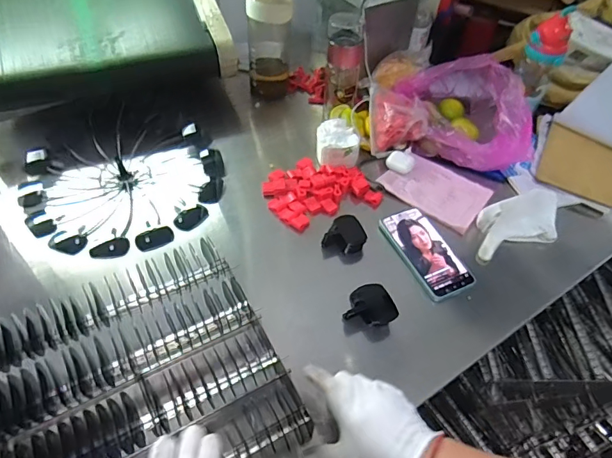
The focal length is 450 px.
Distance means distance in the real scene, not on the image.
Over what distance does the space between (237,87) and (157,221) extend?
427 millimetres

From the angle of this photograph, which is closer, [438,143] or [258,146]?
[438,143]

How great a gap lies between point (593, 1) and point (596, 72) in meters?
0.20

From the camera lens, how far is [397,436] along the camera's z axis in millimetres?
438

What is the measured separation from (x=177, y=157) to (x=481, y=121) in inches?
23.19

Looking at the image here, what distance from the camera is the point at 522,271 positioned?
1564 millimetres

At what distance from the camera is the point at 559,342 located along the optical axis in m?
0.79

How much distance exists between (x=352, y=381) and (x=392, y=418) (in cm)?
5.8

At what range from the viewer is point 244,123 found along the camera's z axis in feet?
3.43

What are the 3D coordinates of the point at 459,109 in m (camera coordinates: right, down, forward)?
(0.302, -0.236, 0.881)

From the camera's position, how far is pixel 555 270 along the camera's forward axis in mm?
1465

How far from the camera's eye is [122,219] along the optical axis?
0.73m

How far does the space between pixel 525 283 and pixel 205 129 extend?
4.074ft

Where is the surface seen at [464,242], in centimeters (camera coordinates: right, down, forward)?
(26.1, 2.3, 74.0)

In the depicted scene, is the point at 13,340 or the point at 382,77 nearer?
the point at 13,340

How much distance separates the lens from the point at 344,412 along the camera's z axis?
18.11 inches

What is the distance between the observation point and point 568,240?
1376mm

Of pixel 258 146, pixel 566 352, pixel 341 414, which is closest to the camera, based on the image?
pixel 341 414

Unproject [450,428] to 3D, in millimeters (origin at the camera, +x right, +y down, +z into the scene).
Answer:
(325, 449, 1011)

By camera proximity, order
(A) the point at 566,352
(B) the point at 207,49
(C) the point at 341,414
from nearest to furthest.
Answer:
1. (C) the point at 341,414
2. (A) the point at 566,352
3. (B) the point at 207,49

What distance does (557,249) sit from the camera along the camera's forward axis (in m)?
1.42

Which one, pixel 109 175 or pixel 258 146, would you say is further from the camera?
pixel 258 146

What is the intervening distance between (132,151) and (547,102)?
813 mm
